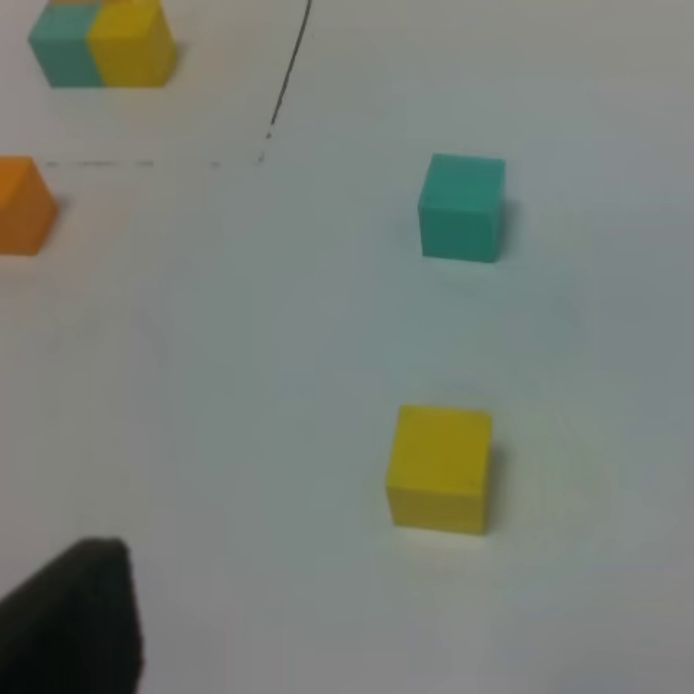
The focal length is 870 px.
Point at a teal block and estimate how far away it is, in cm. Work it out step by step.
Position in the image: (461, 207)
Endpoints: (456, 258), (465, 156)
Apparent span = √((465 − 456)² + (258 − 156)²) = 102 px
Real span ≈ 4.9 cm
Distance = focal length × real span ÷ apparent span = 870 × 4.9 ÷ 102 = 41.8 cm
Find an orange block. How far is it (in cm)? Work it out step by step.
Position in the image: (0, 204)
Endpoints: (1, 156), (1, 253)
Apparent span = 253 − 156 = 97 px
Real span ≈ 5.0 cm
Distance = focal length × real span ÷ apparent span = 870 × 5.0 ÷ 97 = 44.8 cm
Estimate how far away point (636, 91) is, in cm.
50.4
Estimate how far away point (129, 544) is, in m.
0.35
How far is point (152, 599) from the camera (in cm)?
33.5
